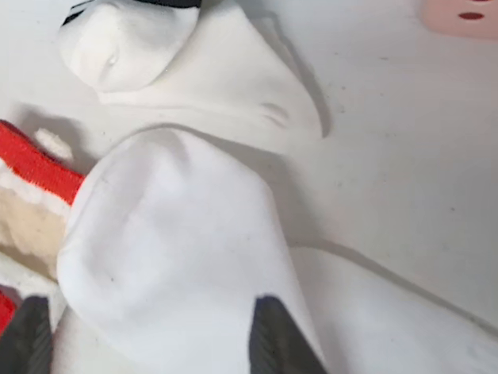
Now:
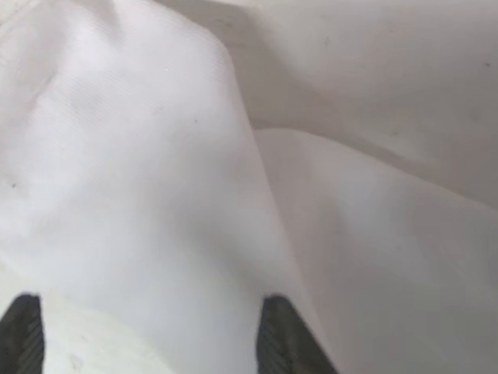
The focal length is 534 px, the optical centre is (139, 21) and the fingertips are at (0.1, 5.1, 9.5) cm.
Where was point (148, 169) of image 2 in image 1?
[211, 272]
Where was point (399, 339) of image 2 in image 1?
out of view
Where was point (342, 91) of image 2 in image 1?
[351, 222]
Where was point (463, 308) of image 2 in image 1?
out of view
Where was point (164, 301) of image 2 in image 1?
out of view
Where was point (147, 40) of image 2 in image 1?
[210, 176]
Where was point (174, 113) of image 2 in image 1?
[231, 231]
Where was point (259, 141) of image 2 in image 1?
[293, 256]
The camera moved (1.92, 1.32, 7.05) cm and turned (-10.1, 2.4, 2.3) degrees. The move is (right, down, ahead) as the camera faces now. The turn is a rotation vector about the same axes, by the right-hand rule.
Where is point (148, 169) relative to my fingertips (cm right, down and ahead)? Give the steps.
Same point in image 1: (211, 272)
Lens distortion: small
Without the rotation = (211, 272) rotated by (10.1, -2.4, -2.3) degrees = (192, 162)
Disparity in x = 192 - 148 = 44 px
Pixels from centre = 192 - 139 = 53 px
Depth = (focal length * move right - pixels from centre * move ahead) / disparity = (534 * 1.92 - 53 * 7.05) / 44 = (1025.28 - 373.65) / 44 = 651.63 / 44 = 14.8 cm
Right of the camera ≈ 0.2 cm
Down from the camera ≈ 3.8 cm
From the fingertips = (right, down, depth) - fingertips = (0.2, 3.8, 14.8) - (0.1, 5.1, 9.5) = (0.1, -1.3, 5.3) cm
Is that point where the fingertips would close? no
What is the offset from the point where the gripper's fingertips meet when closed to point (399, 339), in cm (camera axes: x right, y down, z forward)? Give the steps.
Same point in image 1: out of view, so can't triangulate
Depth by eye ≈ 12.6 cm
Right of the camera ≈ 6.1 cm
Down from the camera ≈ 7.0 cm
From the fingertips = (right, down, depth) - fingertips = (6.1, 7.0, 12.6) - (0.1, 5.1, 9.5) = (6.0, 1.9, 3.1) cm
Is that point where the fingertips would close? no
